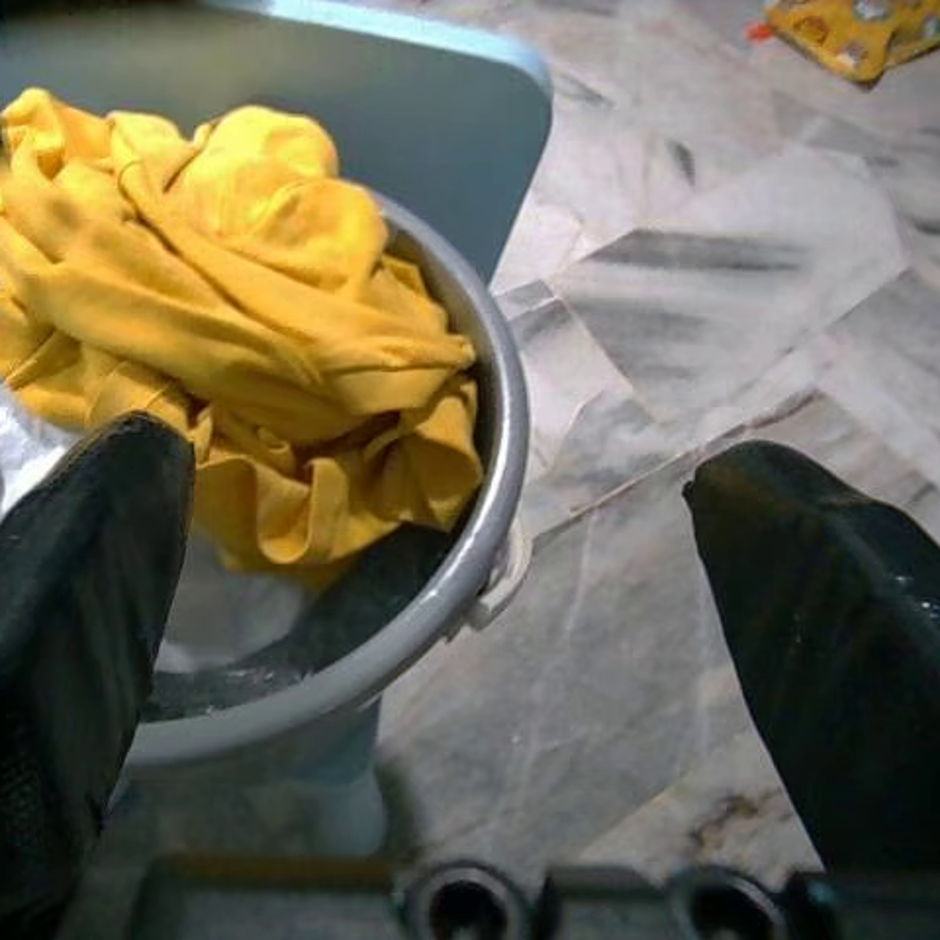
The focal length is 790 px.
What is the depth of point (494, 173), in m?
0.452
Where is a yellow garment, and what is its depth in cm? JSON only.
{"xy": [206, 282], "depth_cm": 31.3}
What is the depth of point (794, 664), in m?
0.080
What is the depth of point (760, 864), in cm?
79.1
